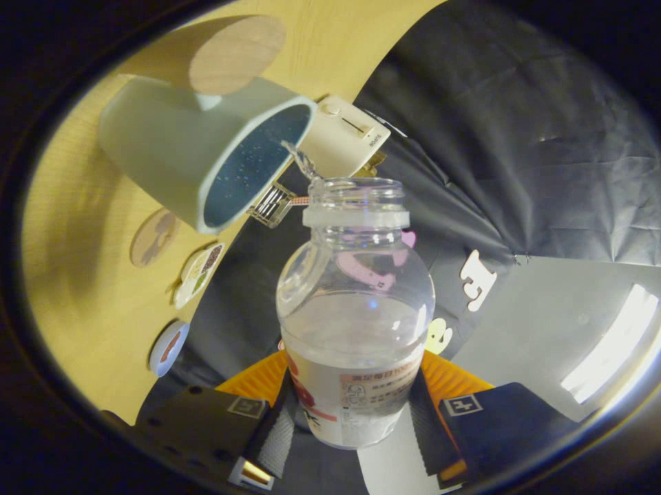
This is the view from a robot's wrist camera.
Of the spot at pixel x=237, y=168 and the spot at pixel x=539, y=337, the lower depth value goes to the spot at pixel x=237, y=168.
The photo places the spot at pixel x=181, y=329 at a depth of 397 mm.
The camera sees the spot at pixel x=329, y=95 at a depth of 365 mm.
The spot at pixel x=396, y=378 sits 75 mm from the camera.
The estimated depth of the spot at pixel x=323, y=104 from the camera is 343 mm.
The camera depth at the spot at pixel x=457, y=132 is 630 mm.
